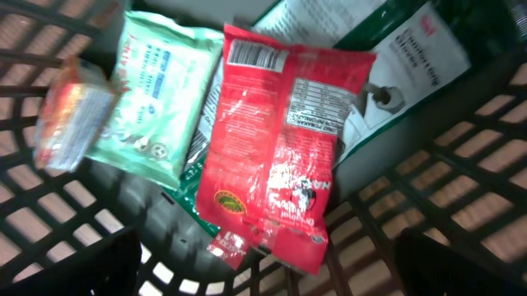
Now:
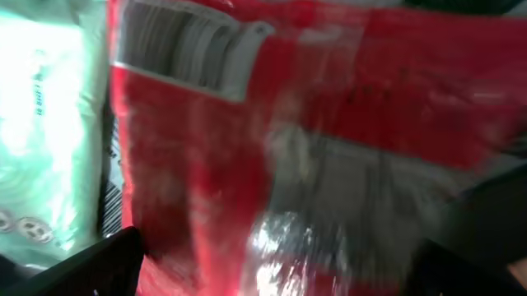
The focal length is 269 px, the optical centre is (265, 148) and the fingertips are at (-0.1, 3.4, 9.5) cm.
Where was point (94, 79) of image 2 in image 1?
[209, 72]
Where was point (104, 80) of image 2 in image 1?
[212, 74]
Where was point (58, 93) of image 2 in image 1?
[194, 78]
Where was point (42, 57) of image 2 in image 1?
[193, 63]
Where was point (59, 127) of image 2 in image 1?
[190, 94]
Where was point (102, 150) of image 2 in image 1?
[200, 110]
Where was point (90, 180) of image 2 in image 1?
[192, 125]
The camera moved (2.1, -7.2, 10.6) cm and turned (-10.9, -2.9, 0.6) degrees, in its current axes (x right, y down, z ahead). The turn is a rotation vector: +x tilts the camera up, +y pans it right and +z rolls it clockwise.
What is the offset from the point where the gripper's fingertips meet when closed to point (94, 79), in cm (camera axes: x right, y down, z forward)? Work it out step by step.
Same point in image 1: (209, 72)
Lens distortion: small
With the camera's turn undone = (209, 72) rotated by (10.9, 2.9, -0.6) degrees = (218, 15)
Parallax in x = 218 - 94 = 124 px
Pixels from centre = 218 - 265 = -47 px
Depth = (focal length * move right - pixels from centre * move ahead) / parallax = (269 * 2.1 - (-47) * 10.6) / 124 = (564.9 - (-498.2)) / 124 = 1063.1 / 124 = 8.6 cm
Right of the camera = (x - centre x) * depth / focal length = (94 - 265) * 8.6 / 269 = -5.5 cm
Down from the camera = (y - centre y) * depth / focal length = (79 - 148) * 8.6 / 269 = -2.2 cm
Offset = (right, down, depth) - fingertips = (-5.5, -2.2, 8.6) - (-0.1, 3.4, 9.5) = (-5.4, -5.6, -0.9) cm
Between the fingers? no
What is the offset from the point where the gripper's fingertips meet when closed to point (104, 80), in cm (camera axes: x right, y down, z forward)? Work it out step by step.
Same point in image 1: (212, 74)
Lens distortion: small
With the camera's turn undone = (212, 74) rotated by (10.9, 2.9, -0.6) degrees = (222, 17)
Parallax in x = 222 - 104 = 118 px
Pixels from centre = 222 - 265 = -43 px
Depth = (focal length * move right - pixels from centre * move ahead) / parallax = (269 * 2.1 - (-43) * 10.6) / 118 = (564.9 - (-455.8)) / 118 = 1020.7 / 118 = 8.7 cm
Right of the camera = (x - centre x) * depth / focal length = (104 - 265) * 8.7 / 269 = -5.2 cm
Down from the camera = (y - centre y) * depth / focal length = (80 - 148) * 8.7 / 269 = -2.2 cm
Offset = (right, down, depth) - fingertips = (-5.2, -2.2, 8.7) - (-0.1, 3.4, 9.5) = (-5.1, -5.6, -0.8) cm
Between the fingers? no
